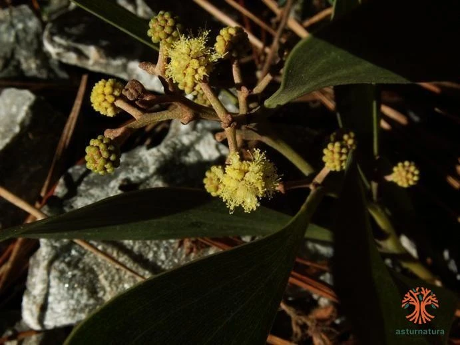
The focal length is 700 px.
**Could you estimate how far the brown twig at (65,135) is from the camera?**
Close to 6.2 inches.

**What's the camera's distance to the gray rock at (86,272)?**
Roughly 5.7 inches from the viewpoint.

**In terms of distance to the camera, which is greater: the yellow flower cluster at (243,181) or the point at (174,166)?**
My answer is the point at (174,166).

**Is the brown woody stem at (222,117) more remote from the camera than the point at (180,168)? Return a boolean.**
false

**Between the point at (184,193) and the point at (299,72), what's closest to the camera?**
Closer: the point at (299,72)

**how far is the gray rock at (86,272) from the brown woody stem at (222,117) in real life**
Close to 2.3 inches.

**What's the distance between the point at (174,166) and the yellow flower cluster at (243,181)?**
I get 1.9 inches.

